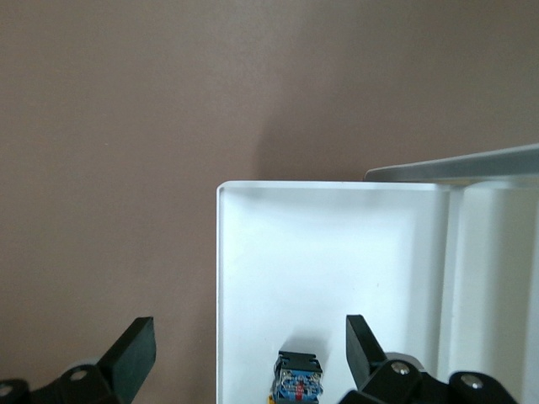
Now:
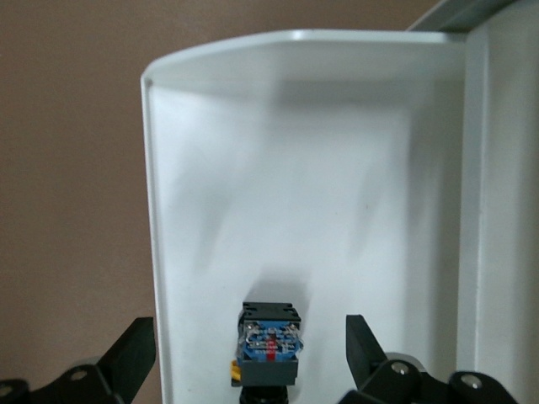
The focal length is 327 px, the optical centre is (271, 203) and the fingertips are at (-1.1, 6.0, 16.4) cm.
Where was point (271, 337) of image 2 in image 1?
[300, 383]
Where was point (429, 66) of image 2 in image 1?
[425, 202]
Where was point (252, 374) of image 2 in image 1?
out of view
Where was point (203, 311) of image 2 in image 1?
[249, 356]
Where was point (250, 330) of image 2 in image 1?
[285, 376]
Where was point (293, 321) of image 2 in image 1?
[316, 372]
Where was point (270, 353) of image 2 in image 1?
[298, 395]
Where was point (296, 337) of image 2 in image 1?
[318, 384]
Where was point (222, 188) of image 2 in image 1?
[269, 267]
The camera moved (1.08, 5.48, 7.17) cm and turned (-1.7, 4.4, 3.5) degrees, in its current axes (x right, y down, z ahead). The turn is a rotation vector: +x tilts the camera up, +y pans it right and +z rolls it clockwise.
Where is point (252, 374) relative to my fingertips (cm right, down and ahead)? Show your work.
Same point in image 1: out of view, so can't triangulate
Estimated depth ≈ 18.2 cm
Right of the camera ≈ -1.1 cm
Down from the camera ≈ 9.7 cm
From the fingertips = (right, down, depth) − fingertips = (-1.1, 9.7, 18.2) − (-1.1, 6.0, 16.4) = (0.0, 3.7, 1.8) cm
Between the fingers? no
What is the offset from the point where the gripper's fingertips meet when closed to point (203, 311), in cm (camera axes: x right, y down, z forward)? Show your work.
Same point in image 1: (249, 356)
Lens distortion: small
Without the rotation = (249, 356) rotated by (1.7, -4.4, -3.5) degrees = (233, 347)
Shift in y = 347 − 311 = 36 px
Pixels from centre = 347 − 203 = 144 px
Depth = (focal length × move down − pixels from centre × move ahead) / shift = (327 × 5.48 − 144 × 7.17) / 36 = (1791.96 − 1032.48) / 36 = 759.48 / 36 = 21.1 cm
Right of the camera = (x − centre x) × depth / focal length = (203 − 271) × 21.1 / 327 = -4.4 cm
Down from the camera = (y − centre y) × depth / focal length = (311 − 203) × 21.1 / 327 = 7.0 cm
From the fingertips = (right, down, depth) − fingertips = (-4.4, 7.0, 21.1) − (-1.1, 6.0, 16.4) = (-3.3, 1.0, 4.7) cm
Between the fingers? no
